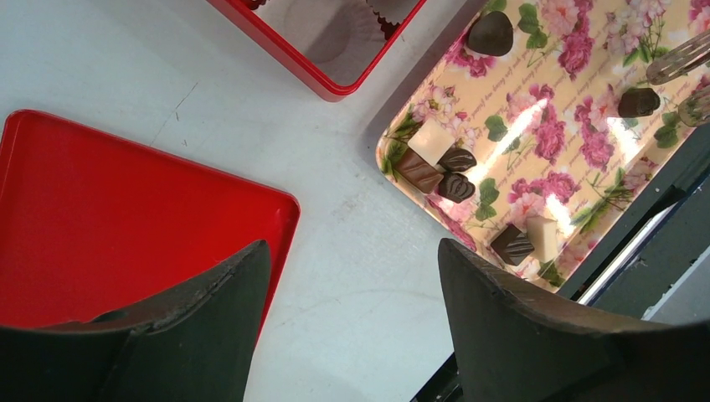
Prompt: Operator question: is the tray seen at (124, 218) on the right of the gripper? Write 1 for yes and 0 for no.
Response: 0

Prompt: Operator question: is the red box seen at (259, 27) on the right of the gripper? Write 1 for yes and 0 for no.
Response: 0

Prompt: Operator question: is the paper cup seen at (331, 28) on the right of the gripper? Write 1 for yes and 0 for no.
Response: 0

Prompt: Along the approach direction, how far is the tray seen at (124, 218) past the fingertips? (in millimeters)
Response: It's 78 mm.

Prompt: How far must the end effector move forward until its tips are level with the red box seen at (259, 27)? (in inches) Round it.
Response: 5 in more.

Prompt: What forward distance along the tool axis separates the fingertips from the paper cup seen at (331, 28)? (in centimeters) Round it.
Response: 18 cm forward.

